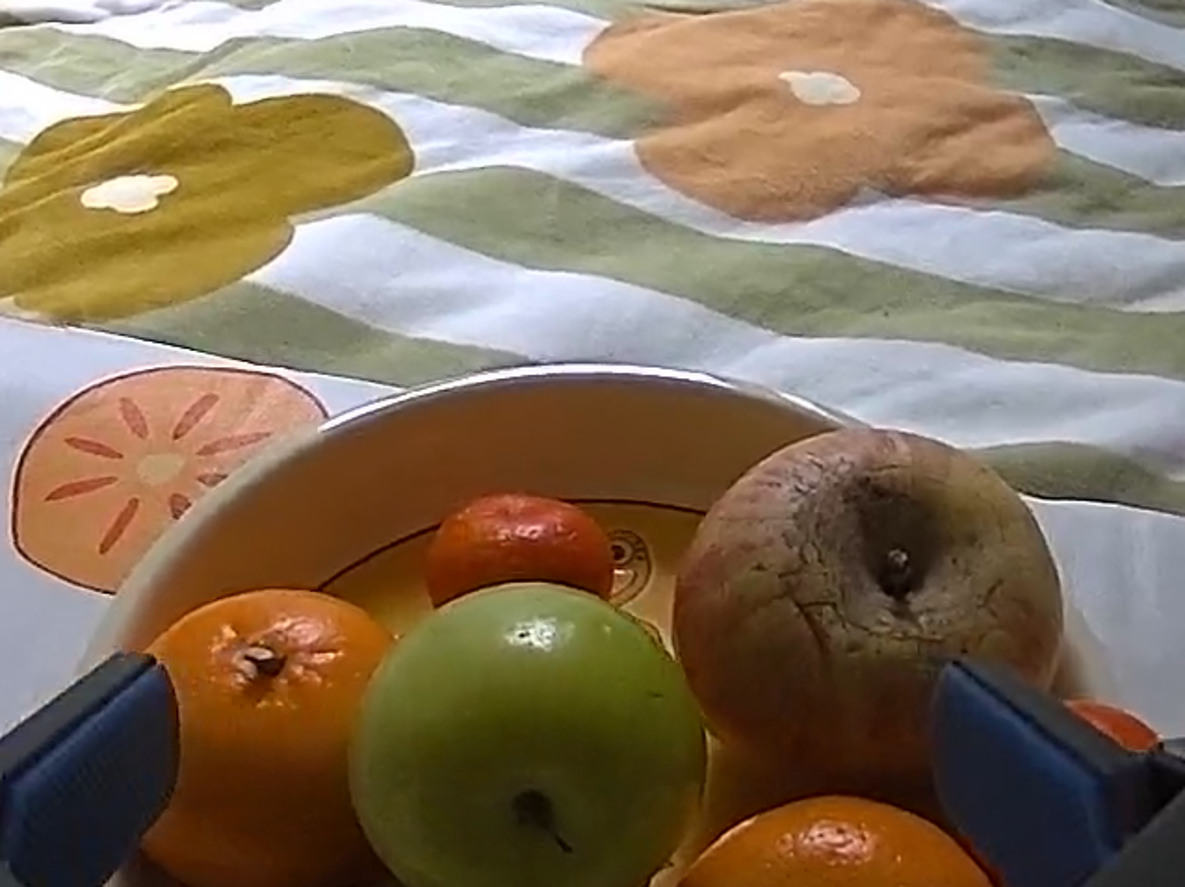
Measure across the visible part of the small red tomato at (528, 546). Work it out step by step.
Real size ≈ 3.7 cm
Edge pixels: (428, 552), (610, 542)
Size in the image = √((610 − 428)² + (552 − 542)²) = 182 px
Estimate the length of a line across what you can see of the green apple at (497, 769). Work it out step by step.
Real size ≈ 5.2 cm
Edge pixels: (369, 834), (683, 677)
Size in the image = √((683 − 369)² + (834 − 677)²) = 351 px
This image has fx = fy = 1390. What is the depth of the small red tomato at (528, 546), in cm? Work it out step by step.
Depth = focal length × real size ÷ size in the image = 1390 × 3.7 ÷ 182 = 28.3 cm
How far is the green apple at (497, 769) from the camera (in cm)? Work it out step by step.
Depth = focal length × real size ÷ size in the image = 1390 × 5.2 ÷ 351 = 20.6 cm
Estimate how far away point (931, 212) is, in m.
0.73
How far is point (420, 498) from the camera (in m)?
0.31
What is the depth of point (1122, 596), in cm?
30.3
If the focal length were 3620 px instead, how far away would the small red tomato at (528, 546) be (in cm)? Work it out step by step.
Depth = focal length × real size ÷ size in the image = 3620 × 3.7 ÷ 182 = 73.6 cm
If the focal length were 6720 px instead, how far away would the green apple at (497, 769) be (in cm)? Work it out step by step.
Depth = focal length × real size ÷ size in the image = 6720 × 5.2 ÷ 351 = 99.6 cm
